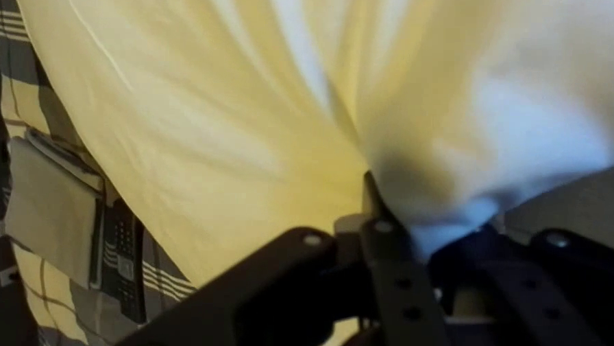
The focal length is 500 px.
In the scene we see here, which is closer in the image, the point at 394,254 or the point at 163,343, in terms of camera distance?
the point at 163,343

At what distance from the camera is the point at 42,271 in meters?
0.872

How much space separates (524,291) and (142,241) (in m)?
0.652

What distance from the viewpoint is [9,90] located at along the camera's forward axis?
0.782 meters

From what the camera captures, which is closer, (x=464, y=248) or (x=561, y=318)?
(x=561, y=318)

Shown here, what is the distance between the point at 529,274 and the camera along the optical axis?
0.101 metres

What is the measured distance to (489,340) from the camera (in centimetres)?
9.2

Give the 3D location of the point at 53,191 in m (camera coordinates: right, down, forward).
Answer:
(-0.383, 0.028, 0.757)

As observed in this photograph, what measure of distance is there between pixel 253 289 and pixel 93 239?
71.0 centimetres

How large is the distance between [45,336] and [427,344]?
1057 millimetres

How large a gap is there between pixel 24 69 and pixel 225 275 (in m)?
0.759

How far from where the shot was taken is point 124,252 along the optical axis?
2.352 ft

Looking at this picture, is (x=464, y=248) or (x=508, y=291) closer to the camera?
(x=508, y=291)

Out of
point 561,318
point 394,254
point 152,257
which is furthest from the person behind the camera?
point 152,257

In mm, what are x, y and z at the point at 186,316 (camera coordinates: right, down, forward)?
(-23, 27, 95)

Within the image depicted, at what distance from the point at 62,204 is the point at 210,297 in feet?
2.434

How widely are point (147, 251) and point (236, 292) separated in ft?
2.051

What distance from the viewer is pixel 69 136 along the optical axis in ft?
2.349

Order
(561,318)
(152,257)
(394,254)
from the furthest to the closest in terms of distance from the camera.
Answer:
(152,257), (394,254), (561,318)

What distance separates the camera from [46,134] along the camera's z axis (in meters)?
0.757

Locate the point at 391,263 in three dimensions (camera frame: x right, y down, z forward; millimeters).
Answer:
(18, 19, 107)

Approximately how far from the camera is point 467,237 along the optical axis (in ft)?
0.409

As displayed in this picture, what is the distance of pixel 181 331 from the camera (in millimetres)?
91
